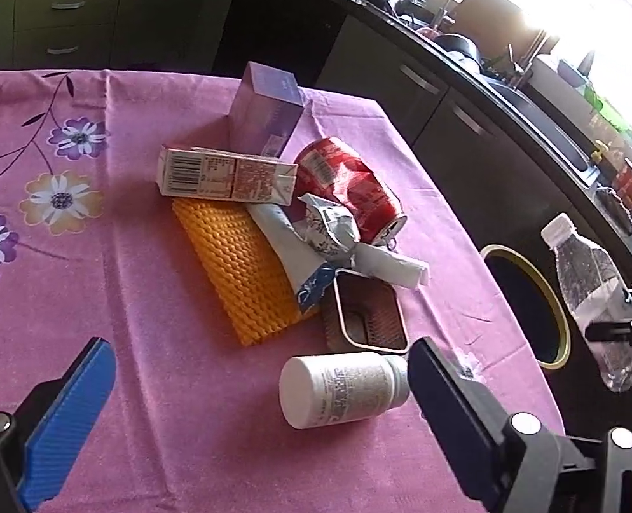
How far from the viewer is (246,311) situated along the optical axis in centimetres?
26.3

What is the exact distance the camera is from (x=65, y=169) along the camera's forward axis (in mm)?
286

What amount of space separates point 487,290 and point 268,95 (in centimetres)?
32.6

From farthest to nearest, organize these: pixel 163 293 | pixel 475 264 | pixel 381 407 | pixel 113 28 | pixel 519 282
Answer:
pixel 113 28 > pixel 519 282 > pixel 475 264 > pixel 163 293 > pixel 381 407

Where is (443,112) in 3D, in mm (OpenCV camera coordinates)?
(324, -349, 886)

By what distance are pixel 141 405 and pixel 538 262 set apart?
2.859 feet

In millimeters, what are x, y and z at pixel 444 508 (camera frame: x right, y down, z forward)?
(105, 191, 242)

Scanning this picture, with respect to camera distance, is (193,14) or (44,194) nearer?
(44,194)

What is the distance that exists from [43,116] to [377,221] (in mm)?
346

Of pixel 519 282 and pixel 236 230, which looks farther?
pixel 519 282

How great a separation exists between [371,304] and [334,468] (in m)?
0.142

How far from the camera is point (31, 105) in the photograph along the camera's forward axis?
0.992 ft

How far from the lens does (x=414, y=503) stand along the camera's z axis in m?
0.237

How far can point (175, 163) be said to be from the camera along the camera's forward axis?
27.9cm

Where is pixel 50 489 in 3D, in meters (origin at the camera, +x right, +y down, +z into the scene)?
(-0.055, 0.053, 0.059)

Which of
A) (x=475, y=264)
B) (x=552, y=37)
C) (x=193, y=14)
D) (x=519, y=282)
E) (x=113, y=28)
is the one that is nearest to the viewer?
(x=475, y=264)

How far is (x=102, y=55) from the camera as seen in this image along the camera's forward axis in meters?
1.392

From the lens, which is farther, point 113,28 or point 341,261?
point 113,28

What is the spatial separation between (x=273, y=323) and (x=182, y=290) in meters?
0.071

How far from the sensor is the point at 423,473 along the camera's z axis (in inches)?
10.09

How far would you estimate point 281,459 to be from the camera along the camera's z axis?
0.224m

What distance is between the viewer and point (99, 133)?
0.328 m

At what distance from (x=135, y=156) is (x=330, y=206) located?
19.3cm
